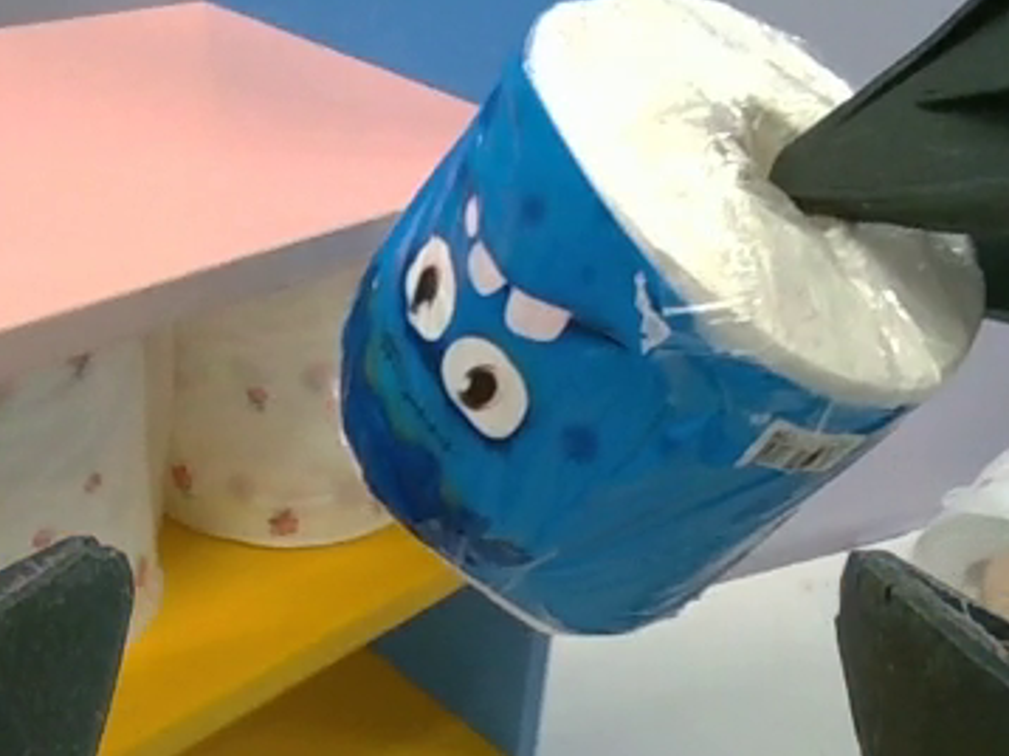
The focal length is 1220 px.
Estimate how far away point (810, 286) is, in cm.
22.1
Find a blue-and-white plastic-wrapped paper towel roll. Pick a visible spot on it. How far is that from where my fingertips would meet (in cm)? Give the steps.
Where the fingertips would meet: at (475, 571), depth: about 14.9 cm
Blue-and-white plastic-wrapped paper towel roll: at (635, 345), depth: about 21.7 cm
Ahead = object depth - fingertip depth = 21.7 - 14.9 = 6.8 cm
Right of the fingertips: about 2.6 cm
Down from the fingertips: about -3.2 cm
Distance = sqrt(ahead^2 + right^2 + down^2) = sqrt(6.8^2 + 2.6^2 + (-3.2)^2) = 8.0 cm
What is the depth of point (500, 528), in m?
0.254
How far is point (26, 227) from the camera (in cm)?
28.2
